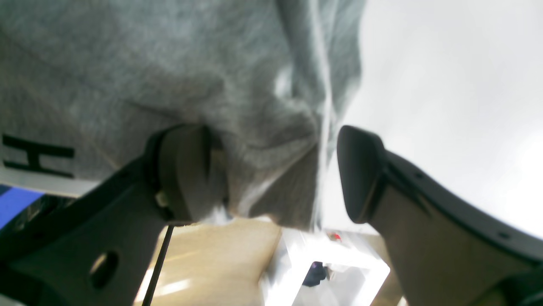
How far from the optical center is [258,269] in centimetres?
123.6

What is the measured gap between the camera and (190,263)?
113.0 cm

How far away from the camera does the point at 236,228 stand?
1.114 m

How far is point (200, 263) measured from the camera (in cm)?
114.2

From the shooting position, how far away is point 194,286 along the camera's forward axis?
3.888 feet

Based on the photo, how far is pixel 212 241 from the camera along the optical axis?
111.0 centimetres

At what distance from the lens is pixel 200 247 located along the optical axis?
43.65 inches

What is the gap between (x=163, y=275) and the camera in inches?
44.16
